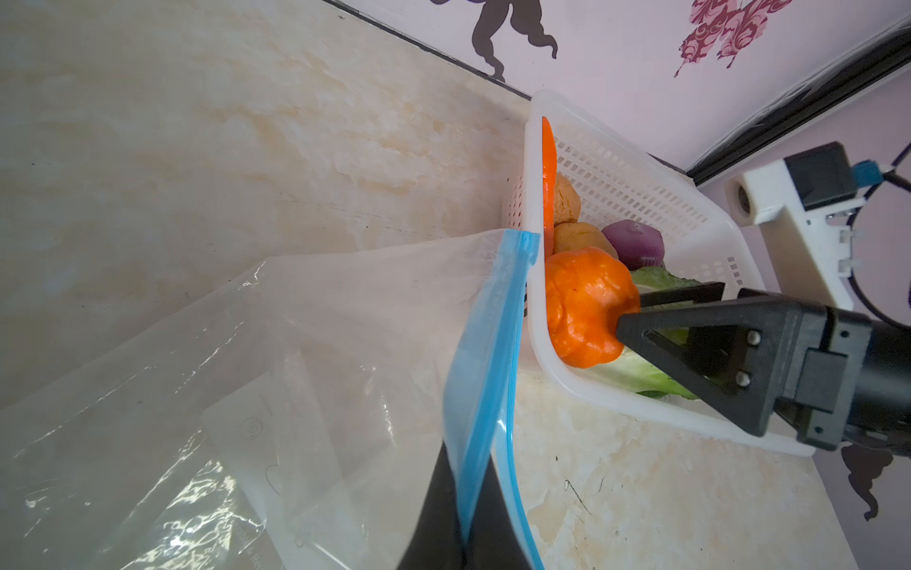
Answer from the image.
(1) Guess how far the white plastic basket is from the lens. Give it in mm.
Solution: About 375 mm.
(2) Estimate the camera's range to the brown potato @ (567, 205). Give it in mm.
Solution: About 334 mm.
